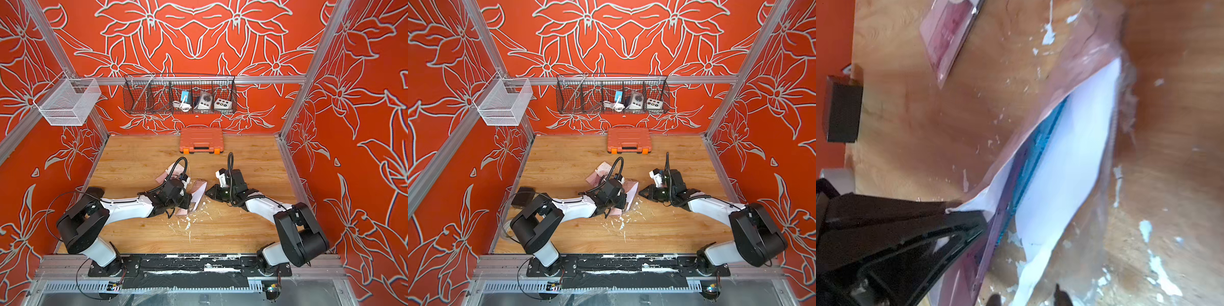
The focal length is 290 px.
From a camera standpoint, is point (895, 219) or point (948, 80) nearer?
point (895, 219)

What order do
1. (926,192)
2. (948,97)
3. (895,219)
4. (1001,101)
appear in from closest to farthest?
1. (895,219)
2. (1001,101)
3. (948,97)
4. (926,192)

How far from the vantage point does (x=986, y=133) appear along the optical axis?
0.243 meters

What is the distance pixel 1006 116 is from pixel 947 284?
0.376 ft

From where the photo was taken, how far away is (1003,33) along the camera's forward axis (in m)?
0.226

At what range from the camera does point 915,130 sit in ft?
1.152

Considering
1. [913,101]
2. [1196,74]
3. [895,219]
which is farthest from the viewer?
[913,101]

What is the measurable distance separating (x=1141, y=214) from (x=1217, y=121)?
5.2 cm

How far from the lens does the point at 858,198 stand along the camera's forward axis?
0.162m

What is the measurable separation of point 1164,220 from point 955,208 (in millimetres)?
107

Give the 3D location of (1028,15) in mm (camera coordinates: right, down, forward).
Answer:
(6, -91, 205)

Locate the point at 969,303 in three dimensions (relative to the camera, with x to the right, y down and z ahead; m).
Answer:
(-0.034, 0.093, 0.199)

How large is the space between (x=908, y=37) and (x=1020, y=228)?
296 millimetres

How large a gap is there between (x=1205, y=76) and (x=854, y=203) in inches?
7.05

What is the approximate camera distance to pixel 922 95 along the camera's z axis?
0.337 metres

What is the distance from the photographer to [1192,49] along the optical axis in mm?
124

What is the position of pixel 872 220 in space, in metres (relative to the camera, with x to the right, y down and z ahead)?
(-0.076, 0.032, 0.155)

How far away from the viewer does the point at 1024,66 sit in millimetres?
207

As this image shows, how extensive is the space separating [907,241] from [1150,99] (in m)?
0.139

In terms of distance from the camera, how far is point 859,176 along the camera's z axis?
534 mm

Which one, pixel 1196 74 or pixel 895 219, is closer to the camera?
pixel 1196 74

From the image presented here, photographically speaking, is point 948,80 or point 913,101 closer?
point 948,80

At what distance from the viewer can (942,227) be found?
159 mm
